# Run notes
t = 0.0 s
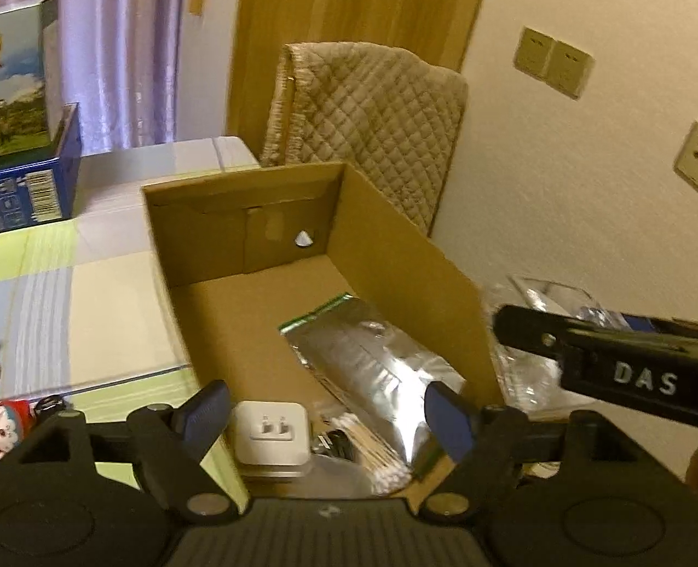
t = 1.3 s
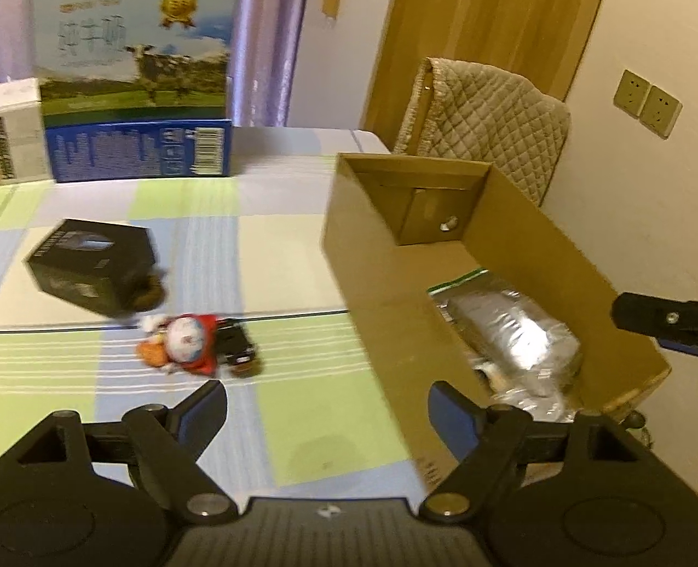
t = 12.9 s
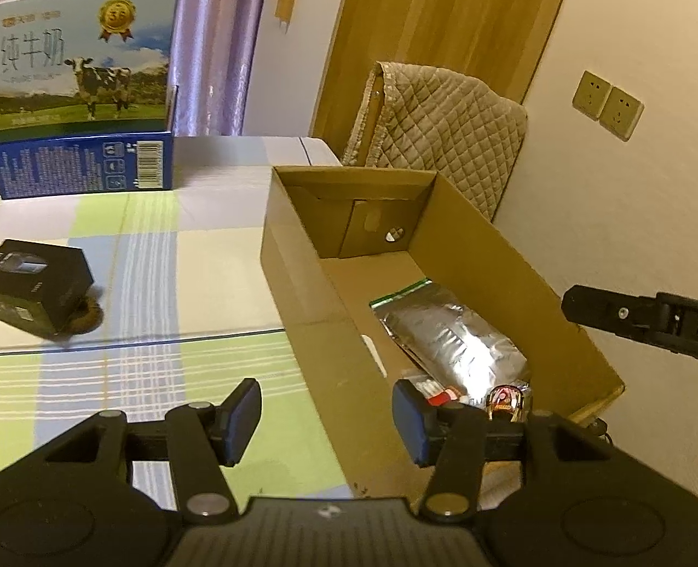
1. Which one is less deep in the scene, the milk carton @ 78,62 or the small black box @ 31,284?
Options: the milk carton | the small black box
the small black box
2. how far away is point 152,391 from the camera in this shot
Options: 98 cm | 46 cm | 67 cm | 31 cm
31 cm
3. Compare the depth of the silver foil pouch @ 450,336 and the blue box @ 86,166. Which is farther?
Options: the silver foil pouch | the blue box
the blue box
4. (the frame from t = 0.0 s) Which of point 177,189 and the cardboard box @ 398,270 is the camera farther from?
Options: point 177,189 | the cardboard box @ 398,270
the cardboard box @ 398,270
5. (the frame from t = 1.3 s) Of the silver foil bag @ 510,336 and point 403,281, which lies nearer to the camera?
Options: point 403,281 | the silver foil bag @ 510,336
point 403,281
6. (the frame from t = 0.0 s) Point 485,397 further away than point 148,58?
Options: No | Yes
No
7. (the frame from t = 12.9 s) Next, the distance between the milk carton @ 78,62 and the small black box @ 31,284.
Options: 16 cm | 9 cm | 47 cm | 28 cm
28 cm
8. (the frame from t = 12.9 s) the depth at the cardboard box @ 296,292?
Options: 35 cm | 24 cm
35 cm
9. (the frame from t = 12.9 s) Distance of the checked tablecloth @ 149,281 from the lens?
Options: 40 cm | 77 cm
40 cm
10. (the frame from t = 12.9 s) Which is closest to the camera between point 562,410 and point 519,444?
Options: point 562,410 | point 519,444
point 519,444
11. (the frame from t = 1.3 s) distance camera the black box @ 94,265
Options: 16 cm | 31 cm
31 cm
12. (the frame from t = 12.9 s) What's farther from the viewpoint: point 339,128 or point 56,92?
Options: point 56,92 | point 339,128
point 339,128
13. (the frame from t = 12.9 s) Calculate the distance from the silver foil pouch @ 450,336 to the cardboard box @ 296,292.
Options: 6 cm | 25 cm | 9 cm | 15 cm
15 cm
